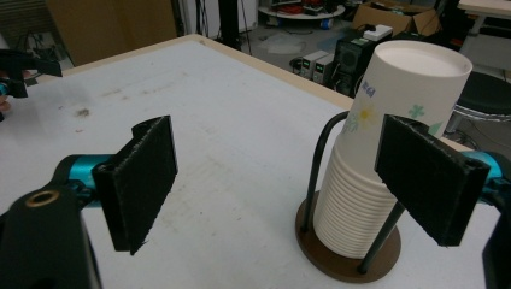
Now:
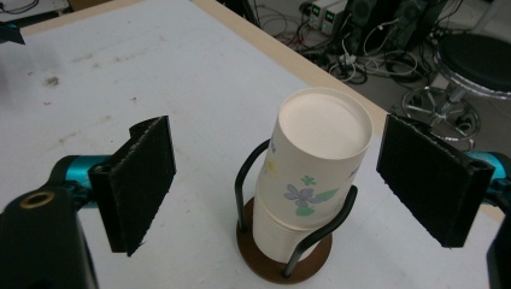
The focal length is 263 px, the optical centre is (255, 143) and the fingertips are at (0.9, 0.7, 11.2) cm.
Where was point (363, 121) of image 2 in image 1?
[454, 63]
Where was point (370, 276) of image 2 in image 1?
[450, 268]
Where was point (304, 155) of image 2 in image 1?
[416, 79]
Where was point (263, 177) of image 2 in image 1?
[348, 137]
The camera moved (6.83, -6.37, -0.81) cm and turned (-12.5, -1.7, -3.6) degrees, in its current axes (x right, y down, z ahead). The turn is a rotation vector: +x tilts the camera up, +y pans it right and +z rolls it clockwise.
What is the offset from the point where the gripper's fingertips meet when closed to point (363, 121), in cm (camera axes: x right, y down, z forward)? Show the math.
Same point in image 1: (454, 63)
Lens distortion: small
With the camera's turn undone = (454, 63) rotated by (12.5, 1.7, 3.6) degrees = (493, 7)
Shift in x = 493 - 363 = 130 px
Pixels from centre = 493 - 255 = 238 px
Depth = (focal length * move right - pixels from centre * move ahead) / shift = (263 * 6.83 - 238 * (-0.81)) / 130 = (1796.29 - (-192.78)) / 130 = 1989.07 / 130 = 15.3 cm
Right of the camera = (x - centre x) * depth / focal length = (363 - 255) * 15.3 / 263 = 6.3 cm
Down from the camera = (y - centre y) * depth / focal length = (121 - 143) * 15.3 / 263 = -1.3 cm
Offset = (right, down, depth) - fingertips = (6.3, -1.3, 15.3) - (0.9, 0.7, 11.2) = (5.4, -2.0, 4.1) cm
Between the fingers? no
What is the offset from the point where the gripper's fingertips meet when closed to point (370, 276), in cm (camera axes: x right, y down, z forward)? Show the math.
Same point in image 1: (450, 268)
Lens distortion: small
With the camera's turn undone = (450, 268) rotated by (12.5, 1.7, 3.6) degrees = (440, 216)
Shift in x = 440 - 370 = 70 px
Pixels from centre = 440 - 255 = 185 px
Depth = (focal length * move right - pixels from centre * move ahead) / shift = (263 * 6.83 - 185 * (-0.81)) / 70 = (1796.29 - (-149.85)) / 70 = 1946.14 / 70 = 27.8 cm
Right of the camera = (x - centre x) * depth / focal length = (370 - 255) * 27.8 / 263 = 12.2 cm
Down from the camera = (y - centre y) * depth / focal length = (276 - 143) * 27.8 / 263 = 14.1 cm
Offset = (right, down, depth) - fingertips = (12.2, 14.1, 27.8) - (0.9, 0.7, 11.2) = (11.3, 13.4, 16.6) cm
Between the fingers? no
